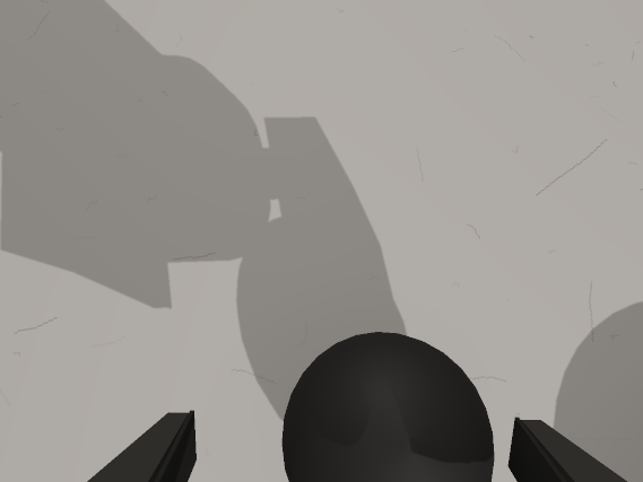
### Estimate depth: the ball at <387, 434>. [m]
0.10

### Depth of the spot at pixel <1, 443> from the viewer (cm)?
14

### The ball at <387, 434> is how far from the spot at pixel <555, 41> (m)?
0.23

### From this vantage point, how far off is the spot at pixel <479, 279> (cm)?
18

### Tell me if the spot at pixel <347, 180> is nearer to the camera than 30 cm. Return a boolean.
true

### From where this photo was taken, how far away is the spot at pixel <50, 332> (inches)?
6

